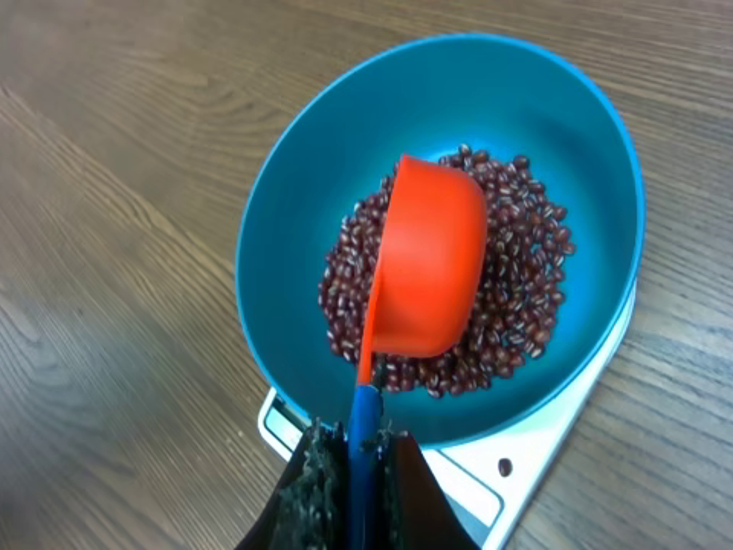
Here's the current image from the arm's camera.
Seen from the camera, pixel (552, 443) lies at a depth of 22.1 centimeters.
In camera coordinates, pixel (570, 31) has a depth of 29.5 centimeters.
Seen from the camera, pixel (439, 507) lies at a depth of 6.4 centimeters.
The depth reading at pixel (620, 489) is 22.2 centimeters.
